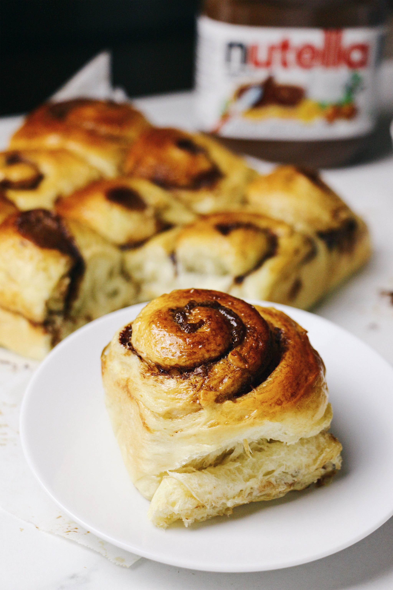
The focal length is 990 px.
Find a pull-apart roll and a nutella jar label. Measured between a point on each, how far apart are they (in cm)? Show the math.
Pull-apart roll: pixel (216, 404), depth ≈ 29.5 cm
Nutella jar label: pixel (286, 81), depth ≈ 55.8 cm
Difference in the image plane ≈ 15.8 cm
Depth difference = 55.8 - 29.5 = 26.3 cm
Straight-line distance = √(difference in the image plane² + depth difference²) = √(15.8² + 26.3²) = 30.7 cm
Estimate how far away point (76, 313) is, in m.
0.409
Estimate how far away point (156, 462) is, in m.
0.300
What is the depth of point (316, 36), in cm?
54.0
